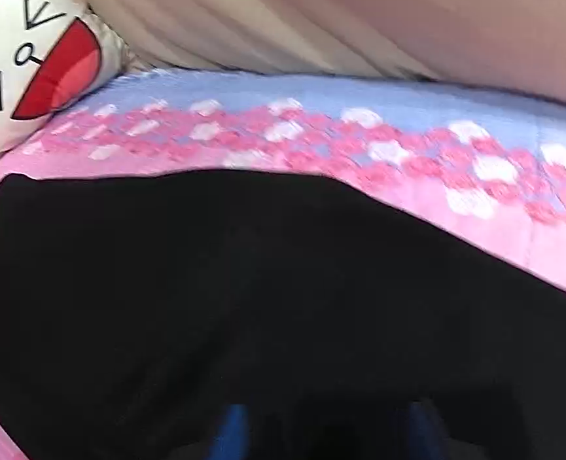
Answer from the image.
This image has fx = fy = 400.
Give an estimate of the distance between the surface at (451, 348) and the surface at (489, 238). ~10.0 cm
Which is nearer to the camera, would you say: the surface at (137, 451) or the surface at (489, 238)? the surface at (137, 451)
please estimate depth for the surface at (515, 181) ~29.0 cm
Relative to the surface at (485, 256), how far back does the surface at (518, 51) sit? ~9.8 cm
Range to the surface at (451, 348)? ~17.9 cm
